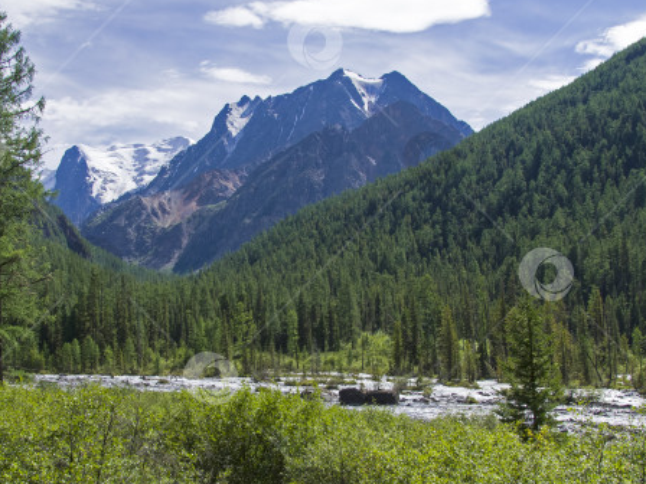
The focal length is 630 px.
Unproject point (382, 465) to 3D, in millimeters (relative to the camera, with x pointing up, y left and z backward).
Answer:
(-4106, -1081, -11203)

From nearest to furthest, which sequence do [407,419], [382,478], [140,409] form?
[382,478] → [140,409] → [407,419]

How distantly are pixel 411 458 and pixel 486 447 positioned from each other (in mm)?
1569

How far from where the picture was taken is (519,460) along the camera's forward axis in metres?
8.49

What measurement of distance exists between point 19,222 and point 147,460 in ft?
36.8

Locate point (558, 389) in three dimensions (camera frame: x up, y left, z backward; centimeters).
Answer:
(-707, -1111, -2977)

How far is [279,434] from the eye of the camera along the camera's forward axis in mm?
16510

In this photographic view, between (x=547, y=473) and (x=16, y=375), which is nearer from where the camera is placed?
(x=547, y=473)

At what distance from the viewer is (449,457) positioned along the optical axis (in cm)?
1023

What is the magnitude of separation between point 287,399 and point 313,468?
3395 mm

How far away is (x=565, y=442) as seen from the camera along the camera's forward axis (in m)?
9.41

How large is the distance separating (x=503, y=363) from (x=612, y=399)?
3128cm

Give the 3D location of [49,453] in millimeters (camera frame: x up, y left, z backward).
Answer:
(-2966, 3834, -8396)

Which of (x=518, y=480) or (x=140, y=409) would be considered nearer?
(x=518, y=480)

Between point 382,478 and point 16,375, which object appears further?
point 16,375

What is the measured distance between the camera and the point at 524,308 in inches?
1212

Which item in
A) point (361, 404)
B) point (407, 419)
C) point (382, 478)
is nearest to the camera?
point (382, 478)

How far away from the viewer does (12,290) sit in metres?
18.2

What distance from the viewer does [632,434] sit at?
838 cm

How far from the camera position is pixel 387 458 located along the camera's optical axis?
11.1m

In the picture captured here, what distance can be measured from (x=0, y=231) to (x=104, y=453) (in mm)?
12503

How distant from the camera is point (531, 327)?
30311mm

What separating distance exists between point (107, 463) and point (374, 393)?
50201 millimetres
